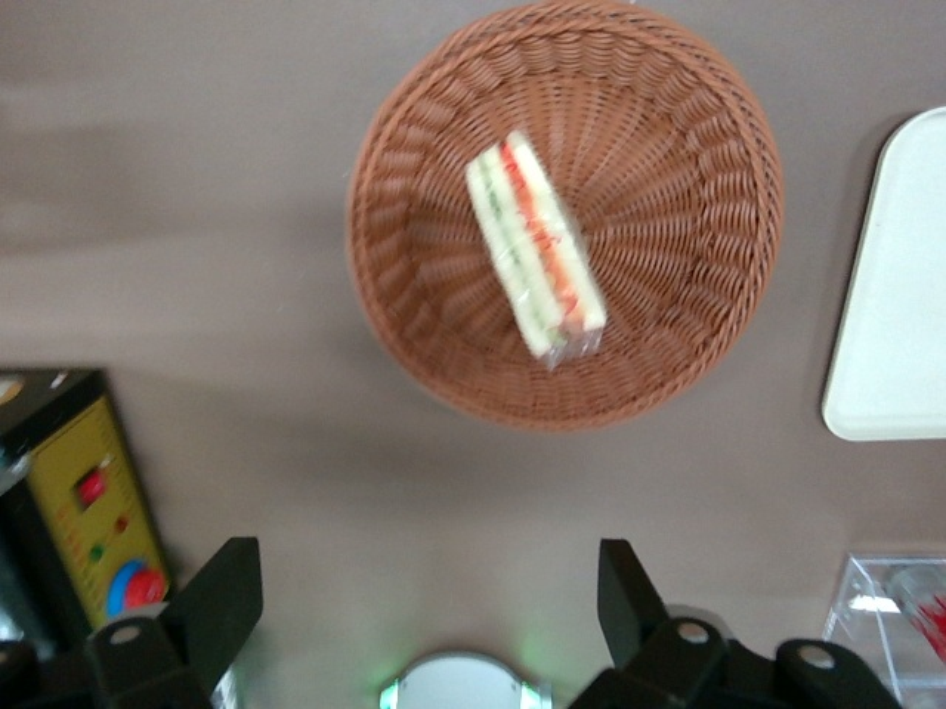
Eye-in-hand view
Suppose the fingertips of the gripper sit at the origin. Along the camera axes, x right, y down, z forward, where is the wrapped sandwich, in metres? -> (0.048, -0.122, 0.190)
